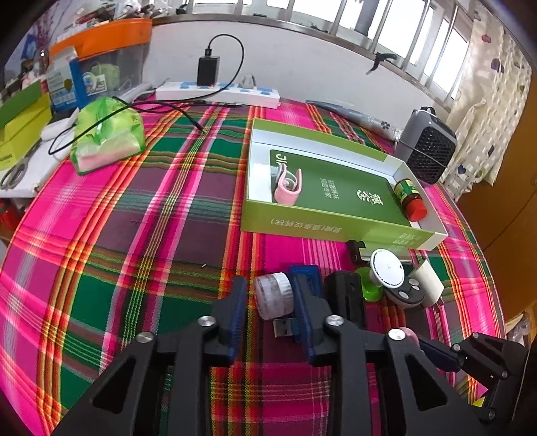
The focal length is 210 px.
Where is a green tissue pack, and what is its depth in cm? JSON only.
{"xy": [118, 138], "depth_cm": 16.4}
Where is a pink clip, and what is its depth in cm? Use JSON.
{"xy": [288, 188], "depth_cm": 19.0}
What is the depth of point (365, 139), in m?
0.382
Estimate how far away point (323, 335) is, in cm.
7.3
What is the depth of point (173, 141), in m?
0.226
